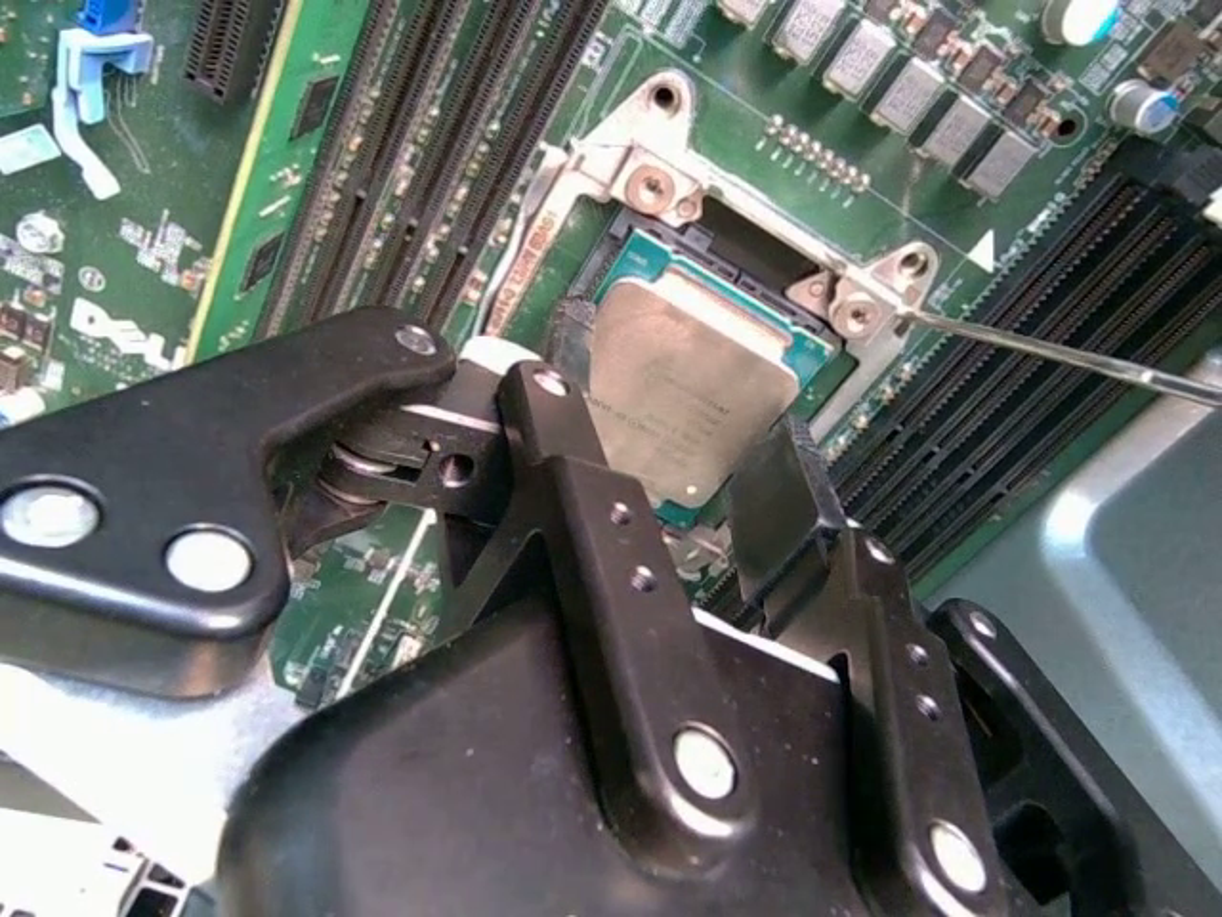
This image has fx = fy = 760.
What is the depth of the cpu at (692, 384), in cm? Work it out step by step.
Physical span ≈ 4.4 cm
Edges: (594, 300), (758, 440)
Apparent span = sqrt((758 - 594)^2 + (440 - 300)^2) = 216 px
Distance from the camera = focal length * physical span / apparent span = 760 * 4.4 / 216 = 15.5 cm
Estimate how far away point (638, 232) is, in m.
0.14
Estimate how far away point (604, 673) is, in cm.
6.7
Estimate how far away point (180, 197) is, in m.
0.14
